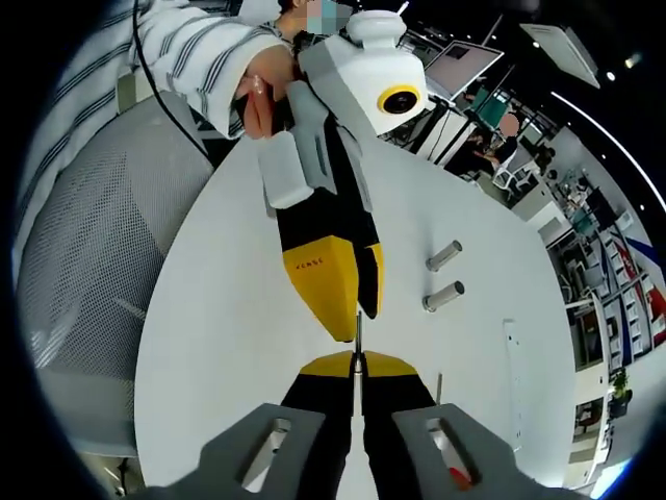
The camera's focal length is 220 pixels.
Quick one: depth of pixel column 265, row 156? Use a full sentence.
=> Measured from the camera, pixel column 265, row 156 is 9.0 centimetres away.
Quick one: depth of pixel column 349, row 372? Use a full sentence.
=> Measured from the camera, pixel column 349, row 372 is 8.5 centimetres away.
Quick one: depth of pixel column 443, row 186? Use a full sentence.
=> Measured from the camera, pixel column 443, row 186 is 51.3 centimetres away.
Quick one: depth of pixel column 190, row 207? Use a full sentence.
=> Measured from the camera, pixel column 190, row 207 is 26.5 centimetres away.
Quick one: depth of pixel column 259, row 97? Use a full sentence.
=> Measured from the camera, pixel column 259, row 97 is 10.6 centimetres away.
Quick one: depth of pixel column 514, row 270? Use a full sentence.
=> Measured from the camera, pixel column 514, row 270 is 46.4 centimetres away.
